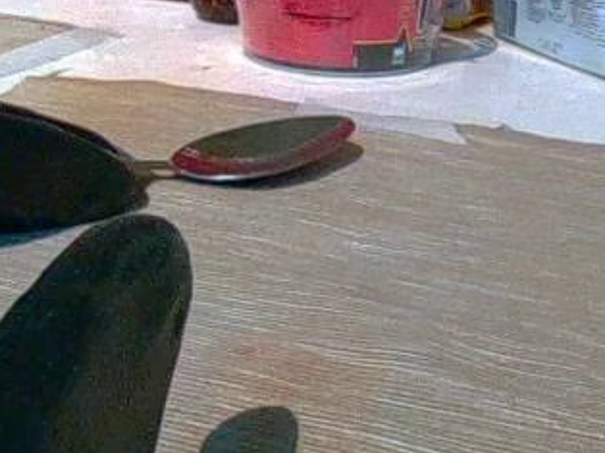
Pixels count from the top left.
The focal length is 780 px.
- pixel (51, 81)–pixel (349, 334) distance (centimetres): 23.0
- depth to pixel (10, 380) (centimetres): 6.8
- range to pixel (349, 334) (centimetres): 16.6
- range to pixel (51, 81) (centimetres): 34.5
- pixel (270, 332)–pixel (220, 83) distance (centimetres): 21.2
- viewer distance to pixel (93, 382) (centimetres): 7.3
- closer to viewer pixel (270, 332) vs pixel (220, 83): pixel (270, 332)
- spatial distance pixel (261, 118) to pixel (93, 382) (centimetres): 23.4
